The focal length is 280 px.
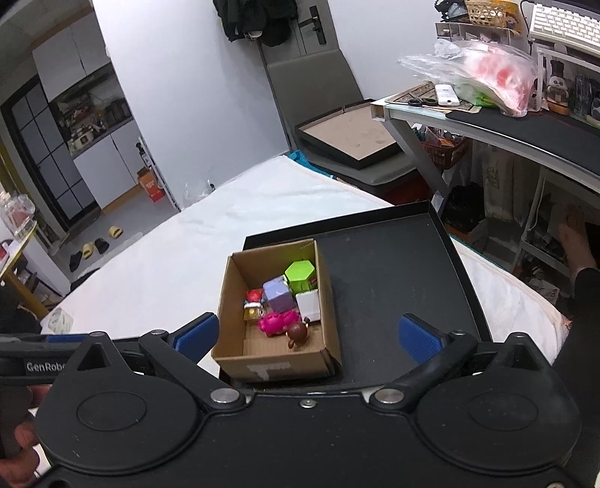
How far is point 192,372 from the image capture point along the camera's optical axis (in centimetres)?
6.4

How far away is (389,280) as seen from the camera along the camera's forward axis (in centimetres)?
48.7

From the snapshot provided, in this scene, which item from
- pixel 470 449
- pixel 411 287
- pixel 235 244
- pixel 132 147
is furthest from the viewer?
pixel 132 147

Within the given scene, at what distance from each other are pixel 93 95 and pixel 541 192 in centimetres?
365.0

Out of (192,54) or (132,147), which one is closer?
(192,54)

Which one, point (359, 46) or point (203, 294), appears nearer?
point (203, 294)

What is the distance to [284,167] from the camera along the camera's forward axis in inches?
35.73

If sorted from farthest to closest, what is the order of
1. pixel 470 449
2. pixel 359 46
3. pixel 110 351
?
pixel 359 46, pixel 110 351, pixel 470 449

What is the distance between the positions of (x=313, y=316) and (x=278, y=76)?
925 mm

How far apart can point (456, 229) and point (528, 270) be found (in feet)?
1.098

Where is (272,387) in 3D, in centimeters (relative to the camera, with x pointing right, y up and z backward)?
(-5.6, -21.4, -39.0)

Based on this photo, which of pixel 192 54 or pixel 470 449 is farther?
pixel 192 54

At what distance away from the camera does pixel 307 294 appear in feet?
1.465

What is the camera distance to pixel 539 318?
1.112ft

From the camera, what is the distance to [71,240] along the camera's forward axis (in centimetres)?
226.4

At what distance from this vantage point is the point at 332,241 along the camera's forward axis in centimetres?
59.0

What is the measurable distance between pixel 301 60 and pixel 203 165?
104.3 cm

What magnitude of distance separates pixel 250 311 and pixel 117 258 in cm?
64.1

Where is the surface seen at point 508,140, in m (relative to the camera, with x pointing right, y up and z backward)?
(0.320, 0.171, -0.340)

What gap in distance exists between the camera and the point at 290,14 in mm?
1064

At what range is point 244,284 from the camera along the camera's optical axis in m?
0.511

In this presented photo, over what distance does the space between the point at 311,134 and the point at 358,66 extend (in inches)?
17.45

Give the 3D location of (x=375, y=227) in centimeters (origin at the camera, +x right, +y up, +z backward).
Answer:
(14.4, 4.4, -58.8)
